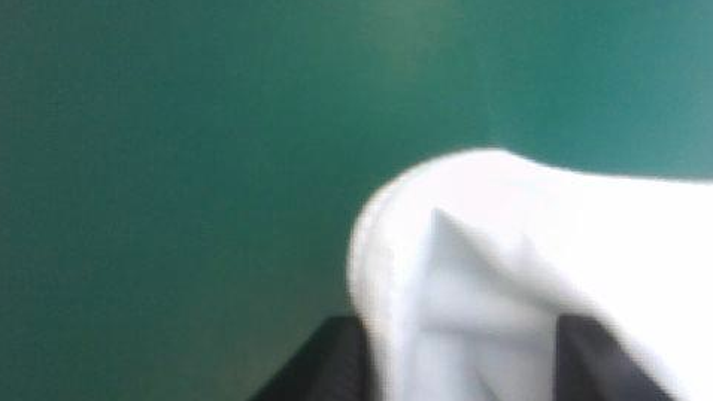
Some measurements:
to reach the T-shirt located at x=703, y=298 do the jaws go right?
Yes
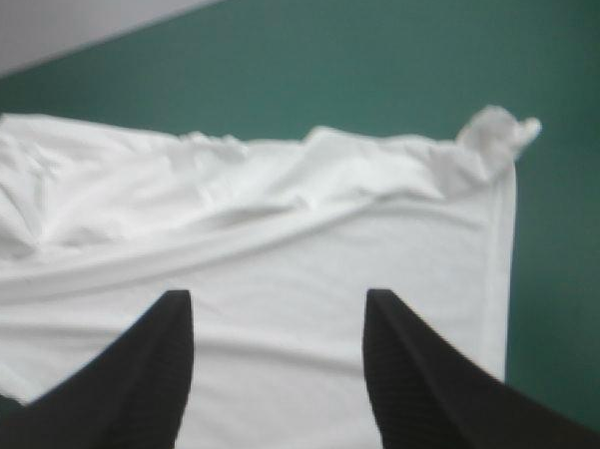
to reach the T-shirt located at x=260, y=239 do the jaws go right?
No
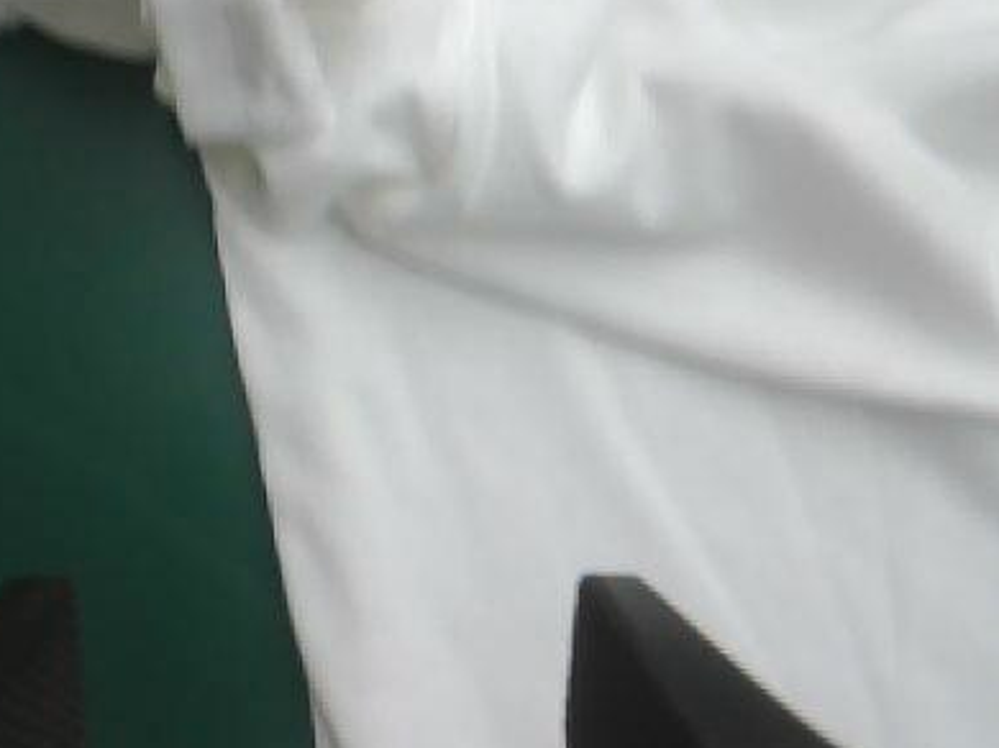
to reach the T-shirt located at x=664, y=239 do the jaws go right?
Yes
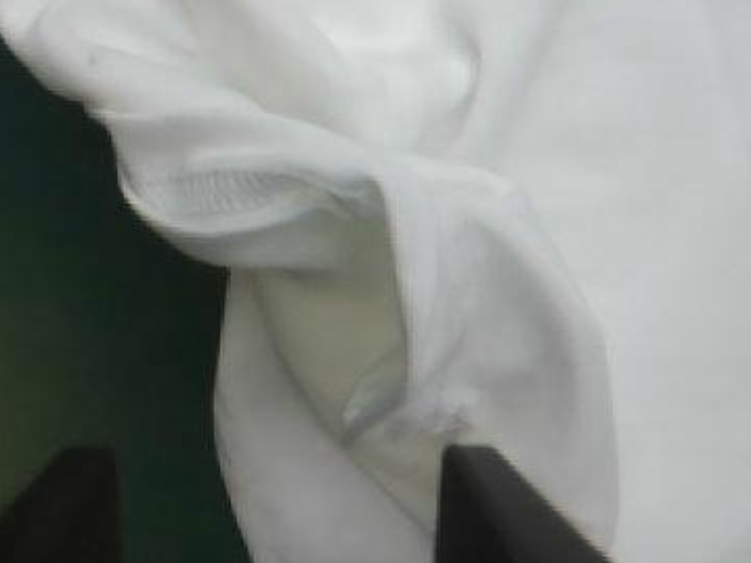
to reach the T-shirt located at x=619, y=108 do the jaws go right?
Yes
